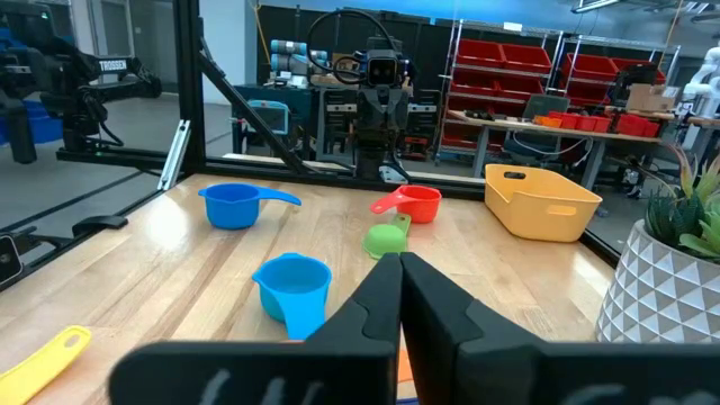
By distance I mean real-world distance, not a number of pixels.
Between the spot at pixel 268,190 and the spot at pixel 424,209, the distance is 10 inches.
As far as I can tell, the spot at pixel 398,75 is 22 inches from the camera.
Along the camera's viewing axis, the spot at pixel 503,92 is 154 inches out.
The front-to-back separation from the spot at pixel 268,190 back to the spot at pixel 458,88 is 131 inches.
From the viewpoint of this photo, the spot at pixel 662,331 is 12 inches away.
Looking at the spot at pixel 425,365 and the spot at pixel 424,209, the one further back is the spot at pixel 424,209.
